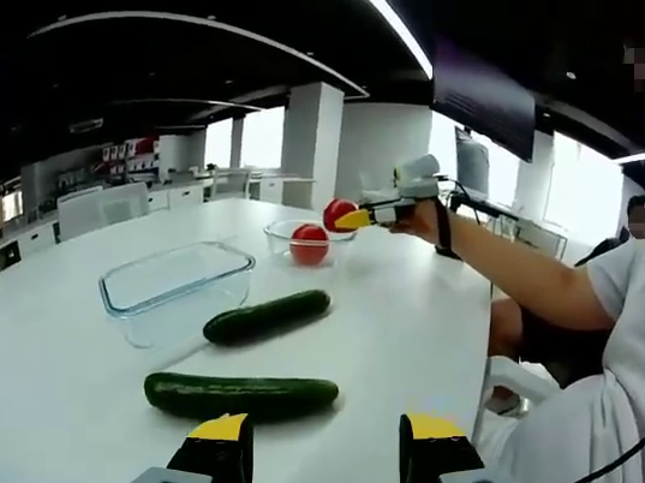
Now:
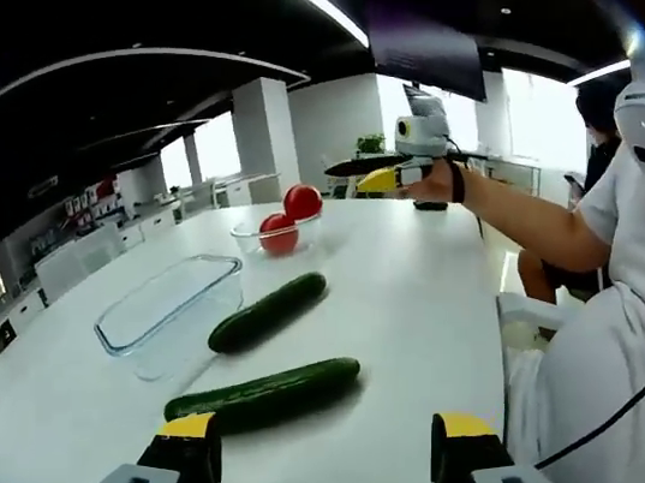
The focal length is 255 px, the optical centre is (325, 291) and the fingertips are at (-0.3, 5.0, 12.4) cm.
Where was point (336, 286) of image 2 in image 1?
[339, 309]
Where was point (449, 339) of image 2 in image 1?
[431, 386]
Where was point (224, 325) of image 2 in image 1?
[222, 317]
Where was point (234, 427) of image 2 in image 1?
[205, 415]
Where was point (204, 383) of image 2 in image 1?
[188, 367]
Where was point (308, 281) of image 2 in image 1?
[312, 298]
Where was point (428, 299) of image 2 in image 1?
[423, 341]
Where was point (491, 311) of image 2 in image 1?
[479, 365]
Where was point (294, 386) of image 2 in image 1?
[272, 394]
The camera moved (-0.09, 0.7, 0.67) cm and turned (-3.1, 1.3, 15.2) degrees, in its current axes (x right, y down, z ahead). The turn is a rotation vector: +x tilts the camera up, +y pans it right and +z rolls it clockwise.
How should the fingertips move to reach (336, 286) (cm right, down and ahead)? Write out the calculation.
In image 1: (339, 309)
Lens distortion: small
Corrected for the turn = (339, 309) rotated by (3.1, -1.3, -15.2) degrees = (336, 292)
Shift in y = 292 − 286 = 6 px, too small to triangulate
Depth ≈ 33.1 cm
Right of the camera = (x − centre x) × depth / focal length = (336 − 325) × 33.1 / 255 = 1.4 cm
Down from the camera = (y − centre y) × depth / focal length = (286 − 291) × 33.1 / 255 = -0.6 cm
From the fingertips = (right, down, depth) − fingertips = (1.4, -0.6, 33.1) − (-0.3, 5.0, 12.4) = (1.7, -5.6, 20.7) cm
Is that point where the fingertips would close? no
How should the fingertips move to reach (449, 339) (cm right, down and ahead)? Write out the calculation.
In image 1: (431, 386)
Lens distortion: too large to triangulate
Depth ≈ 21.9 cm
Right of the camera ≈ 11.9 cm
Down from the camera ≈ 4.5 cm
From the fingertips = (right, down, depth) − fingertips = (11.9, 4.5, 21.9) − (-0.3, 5.0, 12.4) = (12.2, -0.5, 9.5) cm
Is that point where the fingertips would close? no
